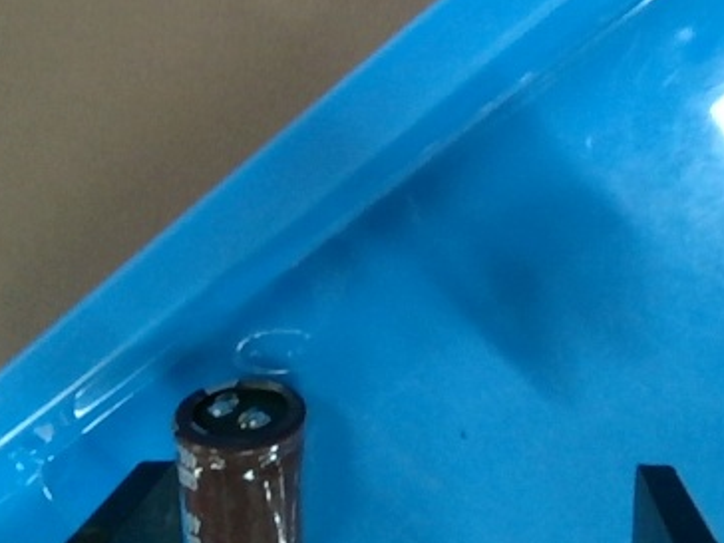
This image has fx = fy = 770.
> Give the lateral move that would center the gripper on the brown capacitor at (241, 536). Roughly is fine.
Left by 4 centimetres
